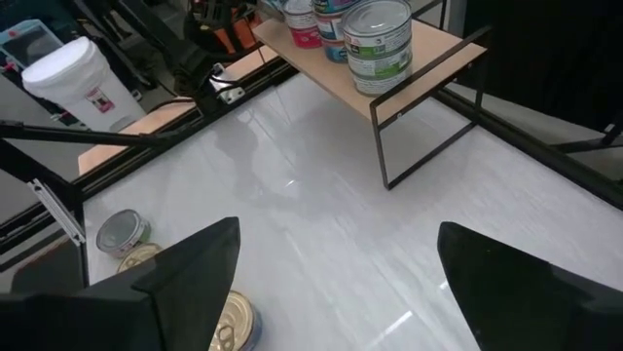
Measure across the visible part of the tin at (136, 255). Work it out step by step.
Actual size ≈ 7.0 cm
Edges: (119, 264), (158, 245)
Apparent size = √((158 - 119)² + (264 - 245)²) = 43 px
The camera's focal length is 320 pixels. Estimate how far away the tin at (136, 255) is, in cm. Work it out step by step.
Distance = focal length · actual size / apparent size = 320 · 7.0 / 43 = 52.1 cm
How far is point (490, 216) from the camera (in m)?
0.450
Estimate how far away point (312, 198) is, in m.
0.547
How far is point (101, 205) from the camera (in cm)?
67.6
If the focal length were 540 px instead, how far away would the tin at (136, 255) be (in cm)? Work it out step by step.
Distance = focal length · actual size / apparent size = 540 · 7.0 / 43 = 87.9 cm
